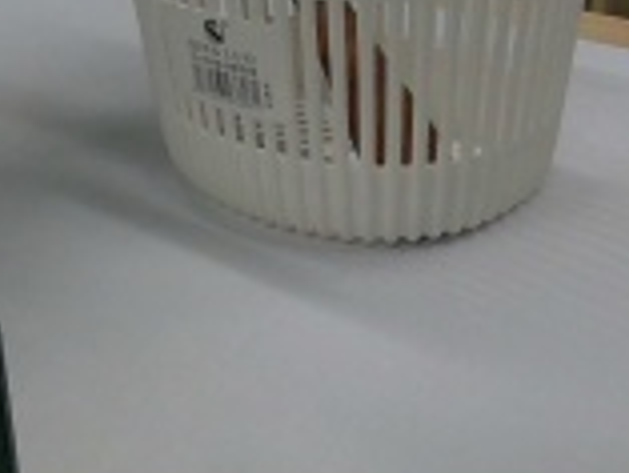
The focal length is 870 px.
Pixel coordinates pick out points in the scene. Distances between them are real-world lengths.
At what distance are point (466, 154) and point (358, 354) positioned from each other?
0.243 ft

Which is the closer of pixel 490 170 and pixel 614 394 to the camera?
pixel 614 394

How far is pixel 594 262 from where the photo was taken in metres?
0.276

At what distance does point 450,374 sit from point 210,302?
78 millimetres

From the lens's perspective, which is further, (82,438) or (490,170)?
(490,170)

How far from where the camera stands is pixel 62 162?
0.348 m

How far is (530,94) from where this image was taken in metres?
0.274

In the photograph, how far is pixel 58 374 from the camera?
0.793 feet

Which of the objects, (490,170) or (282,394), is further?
(490,170)

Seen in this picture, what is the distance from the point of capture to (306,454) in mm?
213

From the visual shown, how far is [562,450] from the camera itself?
20.9 centimetres

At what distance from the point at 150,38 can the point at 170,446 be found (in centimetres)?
14.2

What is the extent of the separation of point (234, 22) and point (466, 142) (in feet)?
0.257

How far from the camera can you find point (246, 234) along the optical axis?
0.298 meters

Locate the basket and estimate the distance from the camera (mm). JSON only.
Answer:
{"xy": [370, 42], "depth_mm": 247}

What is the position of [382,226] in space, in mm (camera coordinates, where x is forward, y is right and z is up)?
(279, 22, 3)

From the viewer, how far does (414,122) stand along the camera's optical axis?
10.31 inches

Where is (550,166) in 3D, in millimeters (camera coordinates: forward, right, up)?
(310, 84, 24)
